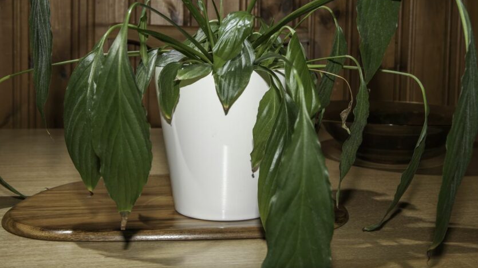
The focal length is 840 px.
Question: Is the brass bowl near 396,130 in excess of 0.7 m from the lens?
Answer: Yes.

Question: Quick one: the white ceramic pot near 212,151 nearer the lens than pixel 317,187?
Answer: No.

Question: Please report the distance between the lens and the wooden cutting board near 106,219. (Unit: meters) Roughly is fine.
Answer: About 0.84 m.

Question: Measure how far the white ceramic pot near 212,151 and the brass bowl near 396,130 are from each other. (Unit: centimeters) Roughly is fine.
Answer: About 33 cm.

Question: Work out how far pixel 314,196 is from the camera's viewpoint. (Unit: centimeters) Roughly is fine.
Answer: About 62 cm.

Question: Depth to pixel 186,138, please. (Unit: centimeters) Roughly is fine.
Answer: About 83 cm.

